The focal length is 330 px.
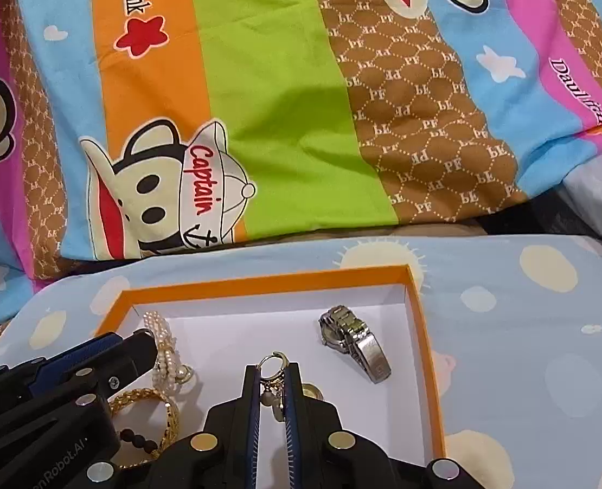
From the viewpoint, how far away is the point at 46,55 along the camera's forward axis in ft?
0.990

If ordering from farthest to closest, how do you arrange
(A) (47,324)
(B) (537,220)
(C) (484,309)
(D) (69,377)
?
(B) (537,220), (A) (47,324), (C) (484,309), (D) (69,377)

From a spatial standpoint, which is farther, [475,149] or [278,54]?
[278,54]

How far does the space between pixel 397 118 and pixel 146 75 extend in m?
0.291

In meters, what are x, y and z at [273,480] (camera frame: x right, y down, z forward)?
(-0.011, 0.110, 0.129)

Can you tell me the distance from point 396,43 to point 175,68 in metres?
0.255

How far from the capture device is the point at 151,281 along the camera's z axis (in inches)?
11.11

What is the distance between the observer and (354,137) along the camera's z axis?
1.131 ft

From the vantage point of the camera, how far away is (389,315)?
0.202m

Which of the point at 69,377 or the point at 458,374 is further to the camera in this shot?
the point at 458,374

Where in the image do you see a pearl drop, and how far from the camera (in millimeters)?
[274,383], 121 millimeters

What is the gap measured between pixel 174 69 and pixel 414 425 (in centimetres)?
41.2

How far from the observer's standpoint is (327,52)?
0.329m

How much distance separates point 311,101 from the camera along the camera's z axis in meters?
0.334

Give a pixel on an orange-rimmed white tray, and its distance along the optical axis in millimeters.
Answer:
(434, 391), 126 millimeters

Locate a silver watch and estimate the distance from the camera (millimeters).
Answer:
[352, 339], 173 millimeters

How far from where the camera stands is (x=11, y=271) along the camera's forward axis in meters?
0.418

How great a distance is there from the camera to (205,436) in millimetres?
71

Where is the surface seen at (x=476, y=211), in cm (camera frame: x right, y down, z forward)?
(17.4, -3.8, 30.3)

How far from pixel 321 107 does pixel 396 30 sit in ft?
0.482
